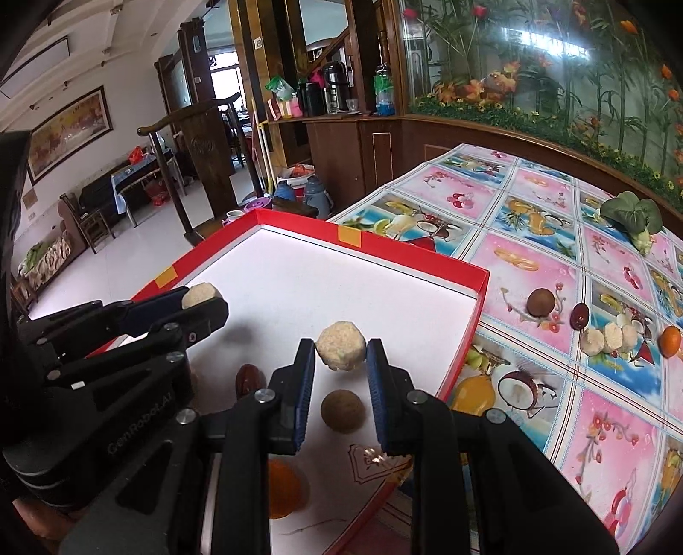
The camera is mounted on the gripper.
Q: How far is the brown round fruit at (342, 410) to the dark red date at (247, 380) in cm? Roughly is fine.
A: 6 centimeters.
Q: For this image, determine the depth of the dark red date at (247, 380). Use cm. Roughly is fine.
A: 14 centimeters.
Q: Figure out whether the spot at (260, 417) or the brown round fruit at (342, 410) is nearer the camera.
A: The spot at (260, 417).
